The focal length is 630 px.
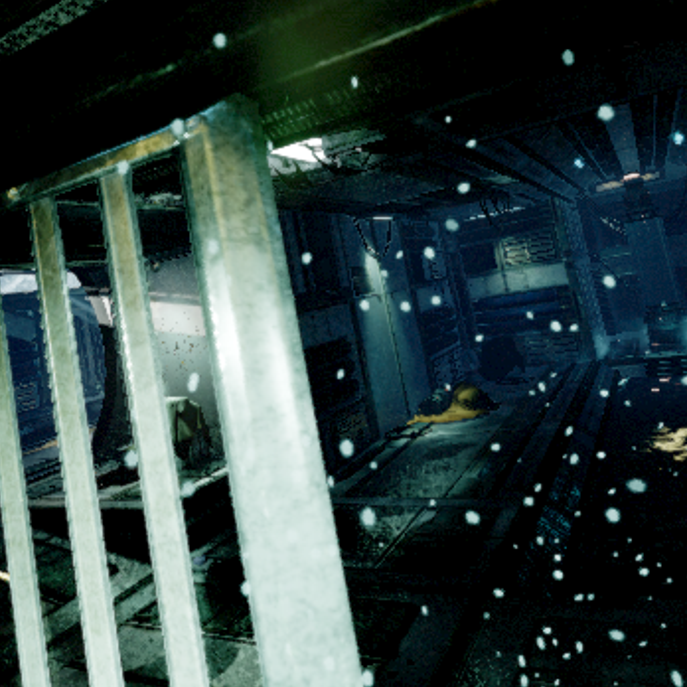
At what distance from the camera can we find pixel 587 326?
1776 centimetres

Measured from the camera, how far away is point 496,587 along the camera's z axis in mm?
6415

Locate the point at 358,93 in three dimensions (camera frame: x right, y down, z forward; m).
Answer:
(0.14, -2.29, 5.52)

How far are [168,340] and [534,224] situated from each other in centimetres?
1168

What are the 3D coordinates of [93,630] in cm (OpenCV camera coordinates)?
(-36, 40, 93)

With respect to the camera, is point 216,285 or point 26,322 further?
point 26,322

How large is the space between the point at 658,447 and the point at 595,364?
4583 mm

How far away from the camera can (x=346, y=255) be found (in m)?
12.5

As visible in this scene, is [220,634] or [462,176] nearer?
[220,634]

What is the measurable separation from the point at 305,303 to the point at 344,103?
5.35 m

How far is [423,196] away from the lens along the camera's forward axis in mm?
12203

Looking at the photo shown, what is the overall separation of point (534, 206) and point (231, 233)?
18.1 meters

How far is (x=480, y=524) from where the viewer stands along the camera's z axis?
7.65 meters

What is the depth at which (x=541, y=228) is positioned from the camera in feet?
58.7

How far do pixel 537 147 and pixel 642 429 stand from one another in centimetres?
574

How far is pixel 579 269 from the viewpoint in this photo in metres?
18.8

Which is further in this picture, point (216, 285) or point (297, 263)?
point (297, 263)

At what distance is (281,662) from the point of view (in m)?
0.80

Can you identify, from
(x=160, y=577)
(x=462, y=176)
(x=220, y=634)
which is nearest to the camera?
(x=160, y=577)

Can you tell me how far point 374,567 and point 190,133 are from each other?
6599 mm

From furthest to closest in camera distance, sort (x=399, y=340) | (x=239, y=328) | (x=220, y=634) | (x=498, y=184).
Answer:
(x=399, y=340), (x=498, y=184), (x=220, y=634), (x=239, y=328)

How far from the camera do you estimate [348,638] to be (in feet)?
2.68

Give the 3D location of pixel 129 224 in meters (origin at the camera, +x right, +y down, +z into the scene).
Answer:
(-0.29, -0.16, 0.81)
